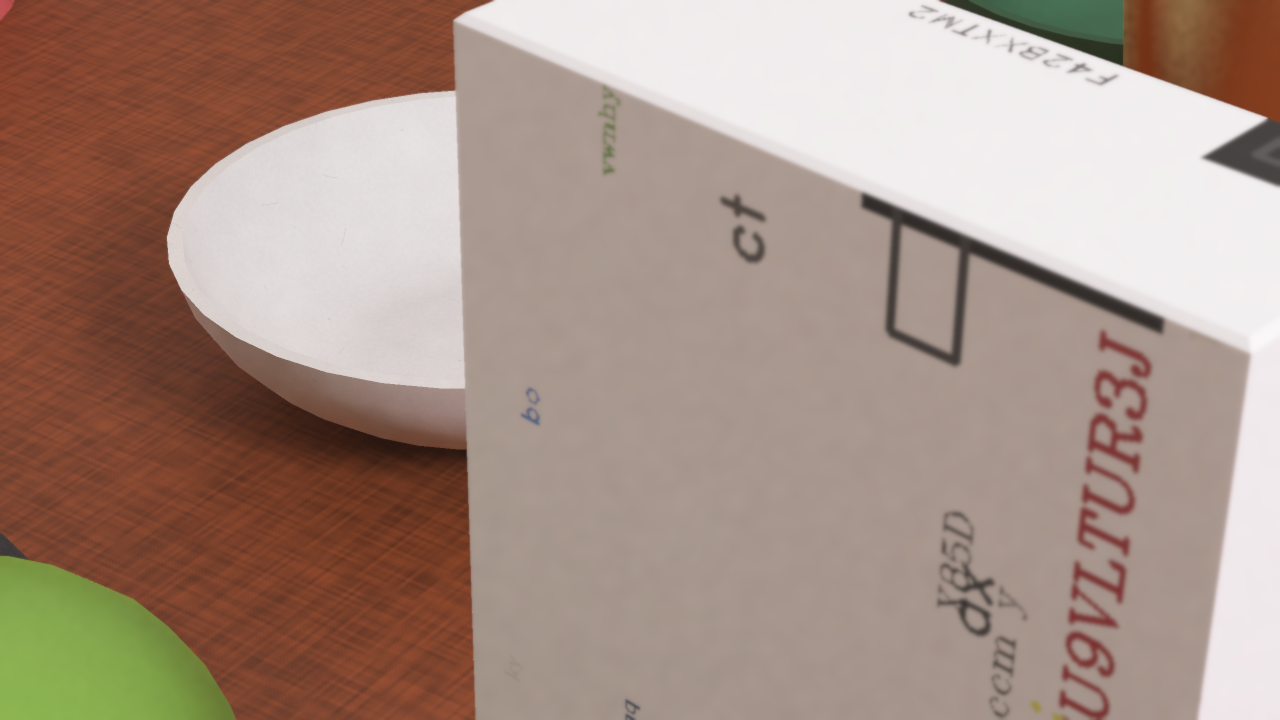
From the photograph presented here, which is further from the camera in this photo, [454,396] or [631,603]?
[454,396]

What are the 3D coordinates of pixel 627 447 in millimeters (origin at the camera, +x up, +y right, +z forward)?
(-9, -1, 263)

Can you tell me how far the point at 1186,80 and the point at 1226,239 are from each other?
31.1 centimetres

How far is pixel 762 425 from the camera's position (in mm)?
247

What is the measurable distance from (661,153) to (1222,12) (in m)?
0.289

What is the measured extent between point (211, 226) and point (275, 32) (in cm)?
15.7

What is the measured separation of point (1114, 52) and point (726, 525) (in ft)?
1.247

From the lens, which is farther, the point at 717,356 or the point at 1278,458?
the point at 717,356

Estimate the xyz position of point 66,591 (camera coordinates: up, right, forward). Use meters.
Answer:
(-0.031, -0.077, 0.357)

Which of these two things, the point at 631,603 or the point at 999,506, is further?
the point at 631,603

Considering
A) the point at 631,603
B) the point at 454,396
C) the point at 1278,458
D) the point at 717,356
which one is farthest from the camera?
the point at 454,396

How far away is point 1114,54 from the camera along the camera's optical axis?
61.3 cm

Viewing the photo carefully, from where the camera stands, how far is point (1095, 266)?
8.42 inches

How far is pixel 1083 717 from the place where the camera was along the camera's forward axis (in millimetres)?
232

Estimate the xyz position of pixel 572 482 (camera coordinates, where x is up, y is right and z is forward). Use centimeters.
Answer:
(-1.2, -0.7, 27.1)

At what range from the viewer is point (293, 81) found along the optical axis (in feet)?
2.168

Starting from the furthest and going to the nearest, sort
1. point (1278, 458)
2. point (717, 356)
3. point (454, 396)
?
point (454, 396) → point (717, 356) → point (1278, 458)

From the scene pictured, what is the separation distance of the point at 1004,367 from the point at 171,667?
0.548 ft

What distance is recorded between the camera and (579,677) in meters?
0.283

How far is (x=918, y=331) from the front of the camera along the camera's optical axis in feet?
0.749

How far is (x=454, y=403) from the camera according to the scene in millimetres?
478

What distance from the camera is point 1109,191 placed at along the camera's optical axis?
225 millimetres

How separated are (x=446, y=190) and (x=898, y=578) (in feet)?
1.139
